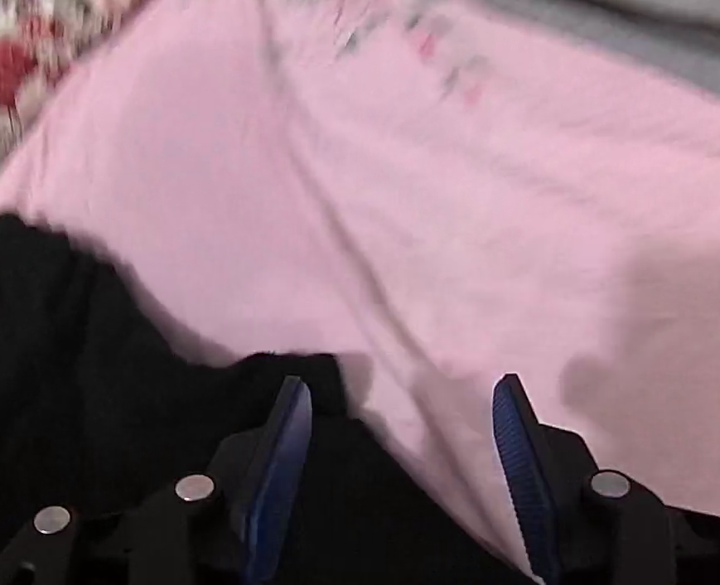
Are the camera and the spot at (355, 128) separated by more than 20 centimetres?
yep
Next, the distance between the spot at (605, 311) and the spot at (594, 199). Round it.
5 centimetres
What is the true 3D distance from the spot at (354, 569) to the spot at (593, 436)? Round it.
10 centimetres
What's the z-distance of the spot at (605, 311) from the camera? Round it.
17 centimetres
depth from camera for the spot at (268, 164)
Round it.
25 centimetres
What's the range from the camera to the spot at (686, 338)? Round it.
16 centimetres
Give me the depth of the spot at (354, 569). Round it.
16 centimetres
